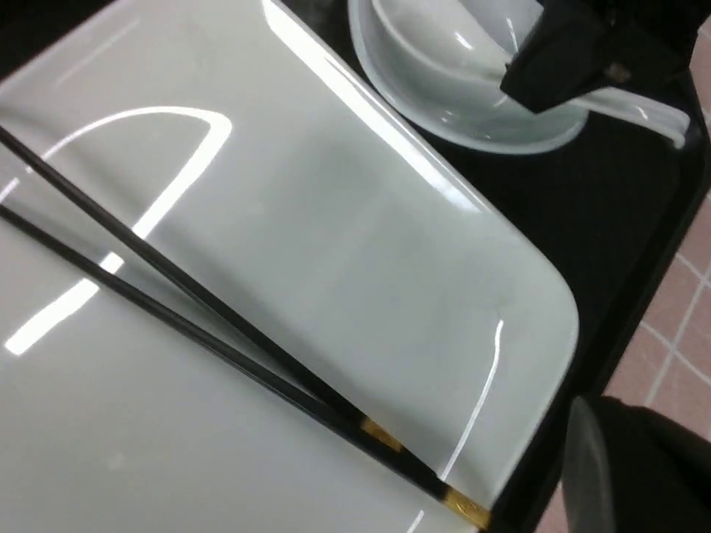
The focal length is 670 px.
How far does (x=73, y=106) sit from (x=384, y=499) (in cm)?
19.6

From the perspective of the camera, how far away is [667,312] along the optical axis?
0.34 m

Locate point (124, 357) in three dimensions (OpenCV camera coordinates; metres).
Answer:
(-0.085, 0.034, 0.248)

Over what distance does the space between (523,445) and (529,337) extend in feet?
0.15

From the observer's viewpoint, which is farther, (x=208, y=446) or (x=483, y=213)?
(x=483, y=213)

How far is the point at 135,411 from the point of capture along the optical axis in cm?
24.5

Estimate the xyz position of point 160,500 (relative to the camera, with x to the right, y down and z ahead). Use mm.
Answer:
(-69, 83, 240)

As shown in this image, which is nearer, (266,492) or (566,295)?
(266,492)

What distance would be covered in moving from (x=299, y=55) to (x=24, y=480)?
200 mm

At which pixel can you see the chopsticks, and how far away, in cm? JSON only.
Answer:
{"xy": [335, 419], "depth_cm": 26.2}

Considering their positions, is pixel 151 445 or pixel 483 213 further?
pixel 483 213

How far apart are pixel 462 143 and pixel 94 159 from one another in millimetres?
161

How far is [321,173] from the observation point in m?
0.29

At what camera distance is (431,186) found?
305 mm

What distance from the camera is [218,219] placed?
27.3 centimetres

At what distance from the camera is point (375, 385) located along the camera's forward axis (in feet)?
0.91

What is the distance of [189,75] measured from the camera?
11.13 inches

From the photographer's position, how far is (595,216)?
1.095 ft
